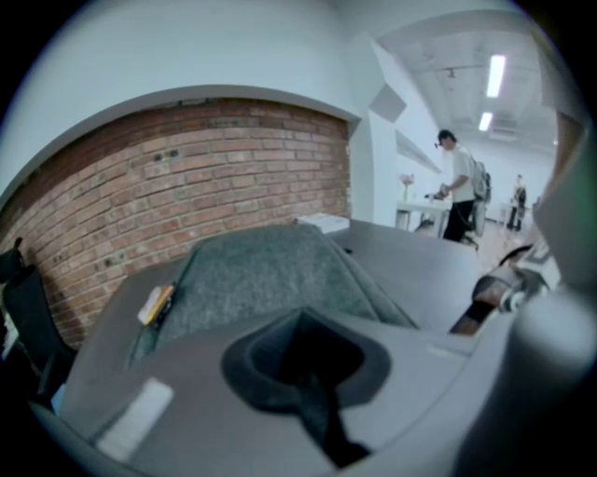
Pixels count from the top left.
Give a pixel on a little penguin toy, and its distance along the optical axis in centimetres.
no little penguin toy in this image
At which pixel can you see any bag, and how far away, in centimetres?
271,271, 15.3 cm
